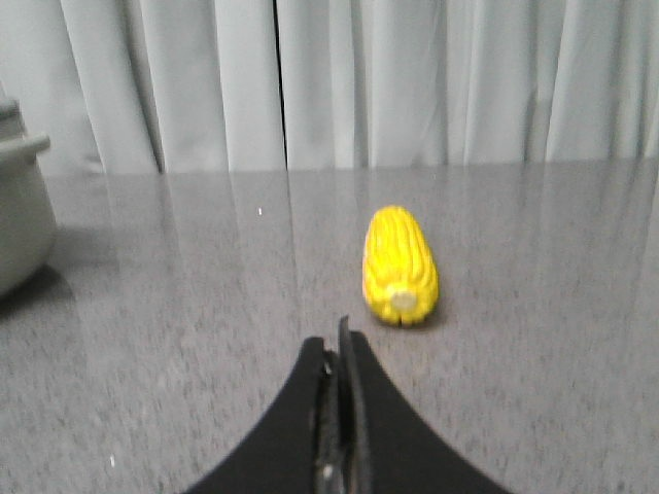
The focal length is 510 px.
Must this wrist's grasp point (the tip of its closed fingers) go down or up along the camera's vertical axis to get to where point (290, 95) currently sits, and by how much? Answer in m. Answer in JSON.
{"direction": "up", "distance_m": 0.235}

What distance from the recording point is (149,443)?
0.253 m

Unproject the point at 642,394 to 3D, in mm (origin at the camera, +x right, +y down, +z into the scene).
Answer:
(166, 84, 269)

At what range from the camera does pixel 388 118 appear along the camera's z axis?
742 millimetres

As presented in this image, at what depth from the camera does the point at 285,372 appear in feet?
0.986

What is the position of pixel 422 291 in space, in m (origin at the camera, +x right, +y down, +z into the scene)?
(0.062, 0.037, 0.326)

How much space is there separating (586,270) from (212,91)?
1.832 feet

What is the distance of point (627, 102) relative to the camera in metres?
0.723

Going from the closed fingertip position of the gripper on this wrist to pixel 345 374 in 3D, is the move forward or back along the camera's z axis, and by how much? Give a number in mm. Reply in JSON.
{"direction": "back", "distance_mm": 23}

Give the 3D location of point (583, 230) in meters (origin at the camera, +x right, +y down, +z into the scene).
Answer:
(0.249, -0.005, 0.494)

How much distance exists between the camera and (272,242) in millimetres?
499

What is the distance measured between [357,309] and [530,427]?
0.145 m

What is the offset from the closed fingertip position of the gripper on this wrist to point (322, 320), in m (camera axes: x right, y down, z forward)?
(-0.005, 0.028, 0.238)

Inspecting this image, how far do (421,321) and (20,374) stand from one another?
25.5 cm

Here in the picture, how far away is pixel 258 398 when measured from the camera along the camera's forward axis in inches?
11.01

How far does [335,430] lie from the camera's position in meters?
0.093

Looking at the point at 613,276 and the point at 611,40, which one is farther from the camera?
the point at 611,40

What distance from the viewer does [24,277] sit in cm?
39.8

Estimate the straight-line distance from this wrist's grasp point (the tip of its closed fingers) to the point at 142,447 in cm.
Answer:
17.9

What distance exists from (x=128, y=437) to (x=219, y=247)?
0.253m

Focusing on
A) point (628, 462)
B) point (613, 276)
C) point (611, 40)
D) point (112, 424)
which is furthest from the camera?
point (611, 40)

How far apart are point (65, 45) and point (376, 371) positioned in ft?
2.598

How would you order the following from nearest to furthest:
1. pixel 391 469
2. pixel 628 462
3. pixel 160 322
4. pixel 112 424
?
pixel 391 469, pixel 628 462, pixel 112 424, pixel 160 322

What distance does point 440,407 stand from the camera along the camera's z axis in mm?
267

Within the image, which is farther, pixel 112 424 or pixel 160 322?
pixel 160 322

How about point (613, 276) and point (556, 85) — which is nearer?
point (613, 276)

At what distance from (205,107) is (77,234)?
29.3 centimetres
